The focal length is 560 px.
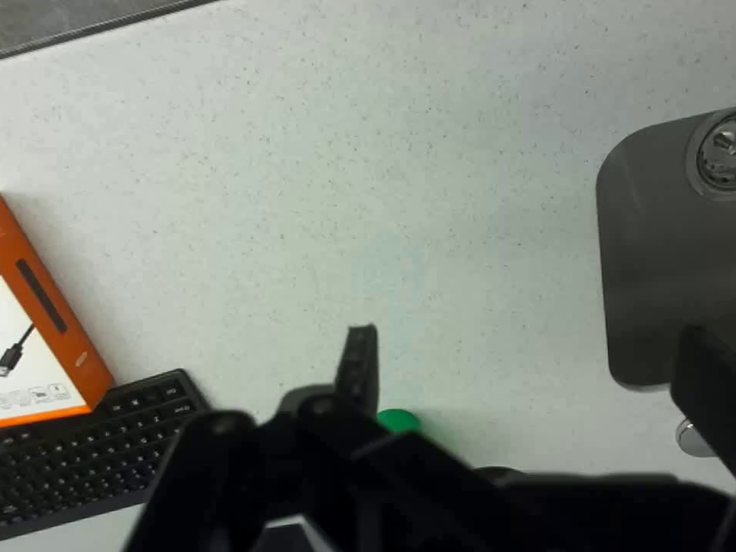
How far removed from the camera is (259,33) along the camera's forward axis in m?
0.388

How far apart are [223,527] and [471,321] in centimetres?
42.5

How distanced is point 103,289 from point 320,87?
26.1 cm

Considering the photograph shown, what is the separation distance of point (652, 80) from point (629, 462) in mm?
395

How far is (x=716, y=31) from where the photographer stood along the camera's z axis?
36.4cm

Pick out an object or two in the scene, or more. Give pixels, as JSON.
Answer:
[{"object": "green cup", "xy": [399, 419]}]

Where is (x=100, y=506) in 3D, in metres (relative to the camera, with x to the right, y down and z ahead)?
(-0.281, 0.244, 0.620)

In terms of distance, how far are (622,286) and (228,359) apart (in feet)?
1.183

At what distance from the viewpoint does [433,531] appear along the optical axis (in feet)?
0.260

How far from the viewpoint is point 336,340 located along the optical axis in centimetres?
51.6

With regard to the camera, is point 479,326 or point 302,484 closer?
point 302,484

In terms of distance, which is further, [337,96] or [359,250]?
[359,250]

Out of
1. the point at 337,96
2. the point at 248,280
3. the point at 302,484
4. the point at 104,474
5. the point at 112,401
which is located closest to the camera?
the point at 302,484

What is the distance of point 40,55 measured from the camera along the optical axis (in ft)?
1.336

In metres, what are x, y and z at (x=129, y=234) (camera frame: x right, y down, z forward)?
(-0.192, -0.033, 0.475)

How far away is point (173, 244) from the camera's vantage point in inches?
18.76

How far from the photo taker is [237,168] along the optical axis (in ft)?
1.439

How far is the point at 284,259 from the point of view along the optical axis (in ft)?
1.565
